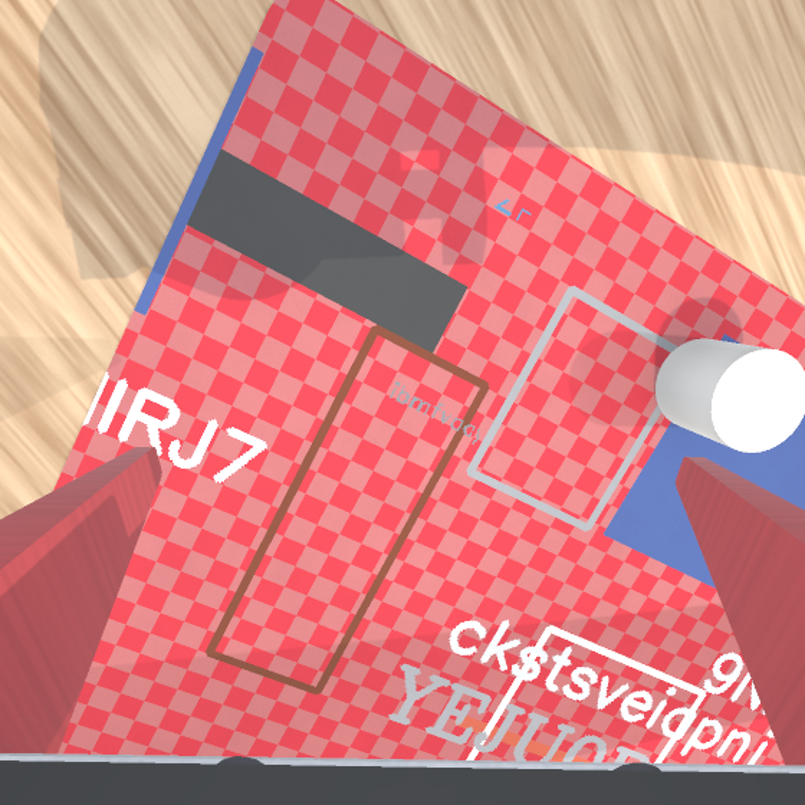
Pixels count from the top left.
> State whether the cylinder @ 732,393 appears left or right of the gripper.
right
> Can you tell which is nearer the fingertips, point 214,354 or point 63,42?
point 214,354
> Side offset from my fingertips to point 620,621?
right by 93 mm
